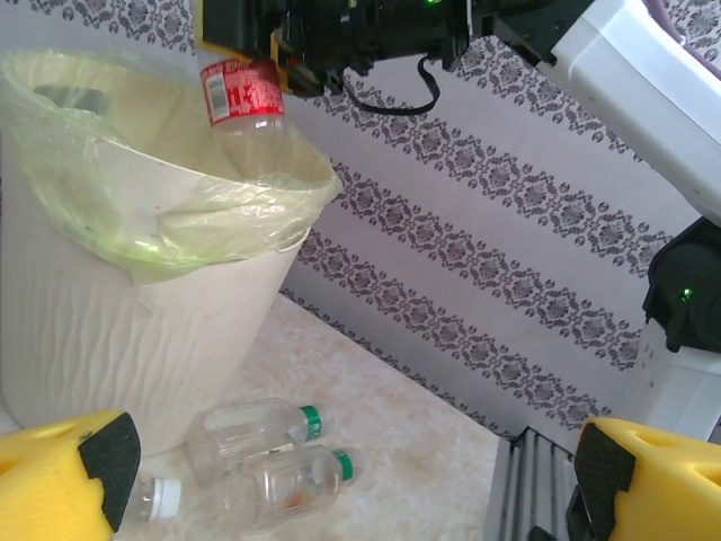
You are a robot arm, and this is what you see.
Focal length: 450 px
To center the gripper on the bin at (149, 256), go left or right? left
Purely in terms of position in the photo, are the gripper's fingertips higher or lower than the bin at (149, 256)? lower
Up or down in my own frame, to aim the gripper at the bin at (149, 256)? down
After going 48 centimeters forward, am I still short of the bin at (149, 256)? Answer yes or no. no
